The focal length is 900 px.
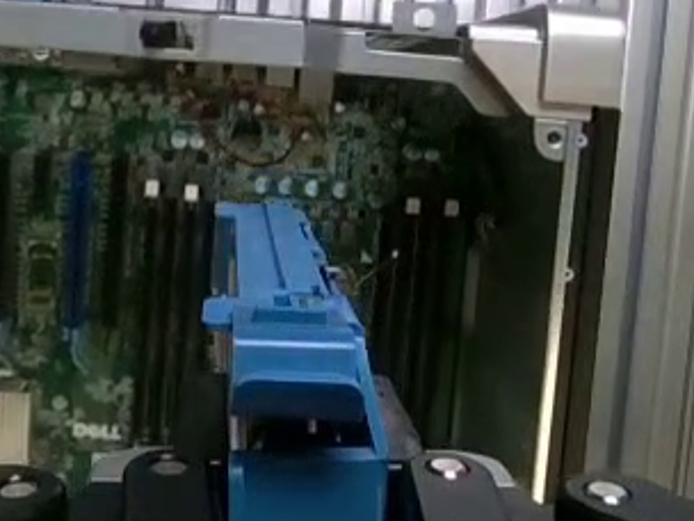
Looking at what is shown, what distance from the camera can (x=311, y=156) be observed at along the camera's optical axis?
48.0 centimetres

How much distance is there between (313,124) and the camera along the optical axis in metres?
0.478

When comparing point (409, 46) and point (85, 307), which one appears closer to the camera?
point (409, 46)

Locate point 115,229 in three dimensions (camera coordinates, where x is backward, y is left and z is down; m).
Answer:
(-0.469, 0.123, -0.016)

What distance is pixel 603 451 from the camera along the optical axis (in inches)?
21.64

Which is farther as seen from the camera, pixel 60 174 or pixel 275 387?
pixel 60 174

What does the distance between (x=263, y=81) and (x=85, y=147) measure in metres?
0.101

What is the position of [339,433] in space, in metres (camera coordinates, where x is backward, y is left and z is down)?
(-0.125, 0.001, 0.023)

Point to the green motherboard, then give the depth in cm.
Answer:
[60, 263], 47.2 cm

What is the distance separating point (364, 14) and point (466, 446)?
0.234m

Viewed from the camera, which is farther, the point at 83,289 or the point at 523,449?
the point at 83,289

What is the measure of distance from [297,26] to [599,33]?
0.111 meters

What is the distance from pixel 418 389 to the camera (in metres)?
0.508

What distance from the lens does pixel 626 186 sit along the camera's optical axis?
52.6 cm

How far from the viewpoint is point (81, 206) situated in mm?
463

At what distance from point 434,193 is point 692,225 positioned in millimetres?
154

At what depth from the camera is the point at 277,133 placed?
0.476 metres

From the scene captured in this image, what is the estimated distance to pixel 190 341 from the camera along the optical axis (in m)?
0.484
